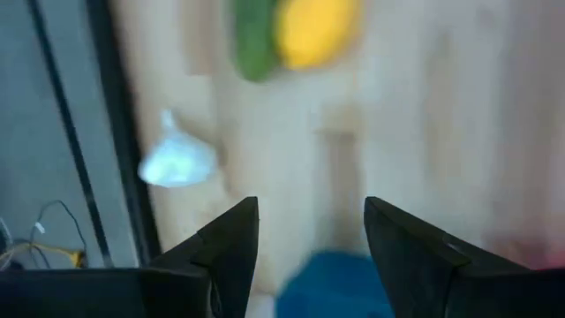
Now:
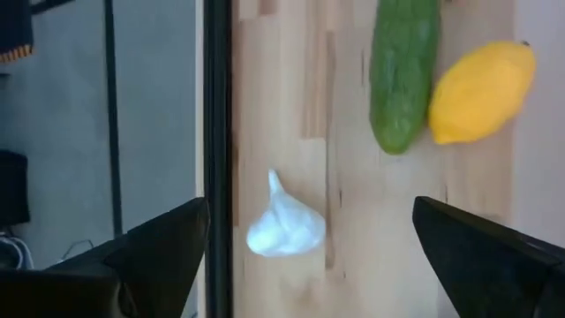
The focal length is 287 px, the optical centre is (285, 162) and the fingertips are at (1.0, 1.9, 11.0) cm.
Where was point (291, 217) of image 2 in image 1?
[176, 149]
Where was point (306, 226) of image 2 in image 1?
[190, 155]
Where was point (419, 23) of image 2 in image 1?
out of view
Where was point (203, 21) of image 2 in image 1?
out of view
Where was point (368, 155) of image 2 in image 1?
[243, 86]
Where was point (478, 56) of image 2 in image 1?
out of view
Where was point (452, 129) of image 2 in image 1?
[297, 55]
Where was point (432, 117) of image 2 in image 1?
[280, 46]
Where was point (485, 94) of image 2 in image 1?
[311, 20]
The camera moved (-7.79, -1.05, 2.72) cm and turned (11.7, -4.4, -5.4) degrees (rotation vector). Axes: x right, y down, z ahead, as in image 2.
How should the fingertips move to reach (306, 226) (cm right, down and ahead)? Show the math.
Match in image 1: (190, 155)
Lens distortion: small
With the camera's turn undone = (190, 155) rotated by (-11.7, 4.4, 5.4) degrees = (211, 206)
Disparity in x = 211 − 306 = -95 px
Pixels from centre = 211 − 285 = -74 px
Depth = (focal length × move right − pixels from centre × move ahead) ÷ disparity = (287 × (-7.79) − (-74) × 2.72) ÷ (-95) = (-2235.73 − (-201.28)) ÷ (-95) = -2034.45 ÷ (-95) = 21.4 cm
Right of the camera = (x − centre x) × depth ÷ focal length = (306 − 285) × 21.4 ÷ 287 = 1.6 cm
Down from the camera = (y − centre y) × depth ÷ focal length = (226 − 162) × 21.4 ÷ 287 = 4.8 cm
Offset = (right, down, depth) − fingertips = (1.6, 4.8, 21.4) − (1.0, 1.9, 11.0) = (0.6, 2.9, 10.4) cm
Would closing now pinch that exact spot? no
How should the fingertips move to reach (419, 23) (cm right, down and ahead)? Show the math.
Match in image 1: out of view, so can't triangulate
Depth ≈ 18.0 cm
Right of the camera = (x − centre x) × depth ÷ focal length = (419 − 285) × 18.0 ÷ 287 = 8.4 cm
Down from the camera = (y − centre y) × depth ÷ focal length = (23 − 162) × 18.0 ÷ 287 = -8.7 cm
Offset = (right, down, depth) − fingertips = (8.4, -8.7, 18.0) − (1.0, 1.9, 11.0) = (7.4, -10.6, 7.0) cm
Would closing now pinch that exact spot? no
